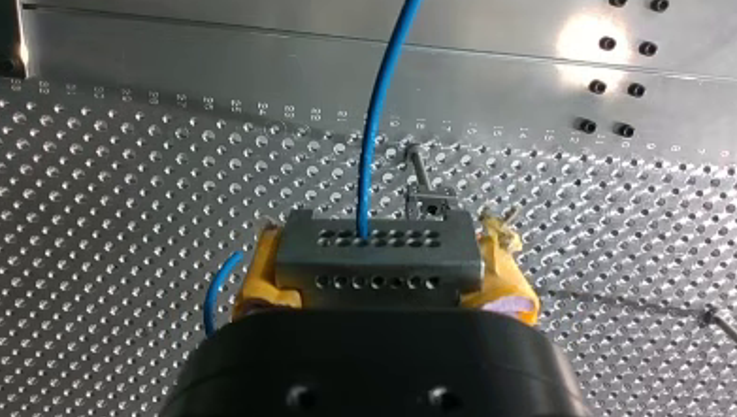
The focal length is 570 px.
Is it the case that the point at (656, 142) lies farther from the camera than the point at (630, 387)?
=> nope
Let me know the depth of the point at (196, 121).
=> 44.1 centimeters
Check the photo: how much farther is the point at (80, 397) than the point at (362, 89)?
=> 9.5 centimeters
